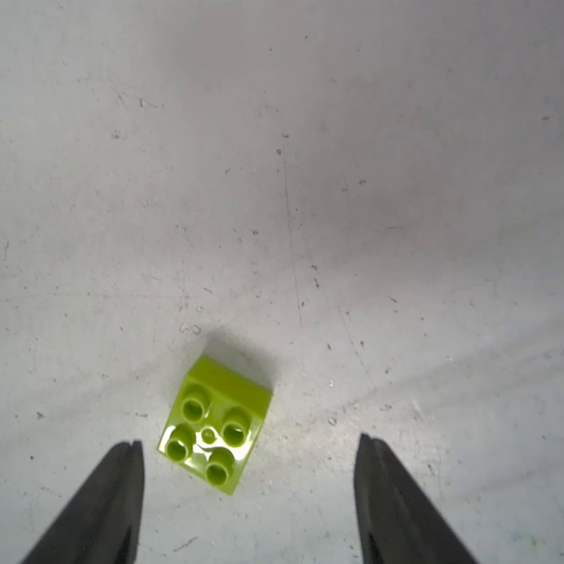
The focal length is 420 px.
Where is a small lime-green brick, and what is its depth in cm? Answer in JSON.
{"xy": [218, 414], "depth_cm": 14.7}
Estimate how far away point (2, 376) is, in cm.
19.2
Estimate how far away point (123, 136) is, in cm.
16.9
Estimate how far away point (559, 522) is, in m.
0.146
